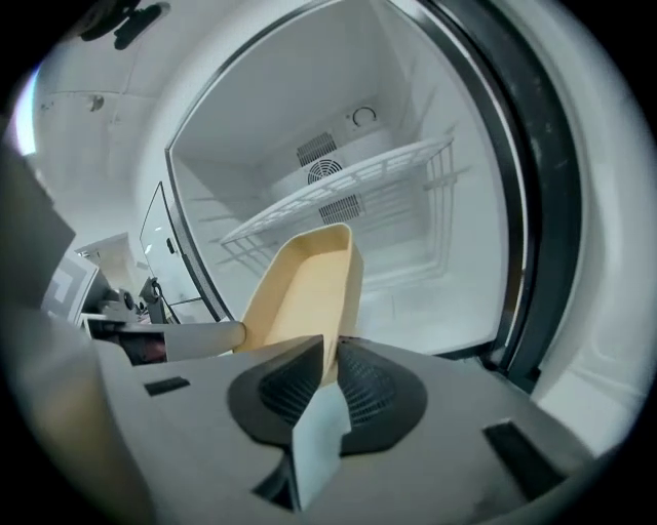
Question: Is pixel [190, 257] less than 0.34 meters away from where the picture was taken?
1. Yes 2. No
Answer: 2.

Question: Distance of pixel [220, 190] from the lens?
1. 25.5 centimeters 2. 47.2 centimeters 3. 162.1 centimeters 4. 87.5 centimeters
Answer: 1.

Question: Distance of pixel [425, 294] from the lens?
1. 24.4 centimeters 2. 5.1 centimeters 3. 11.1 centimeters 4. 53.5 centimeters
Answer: 1.

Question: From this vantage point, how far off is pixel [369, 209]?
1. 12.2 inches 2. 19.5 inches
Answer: 1.

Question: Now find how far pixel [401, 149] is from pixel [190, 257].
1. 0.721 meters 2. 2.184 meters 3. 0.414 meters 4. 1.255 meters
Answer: 4.

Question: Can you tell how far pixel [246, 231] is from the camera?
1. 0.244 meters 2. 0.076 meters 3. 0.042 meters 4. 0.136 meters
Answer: 1.

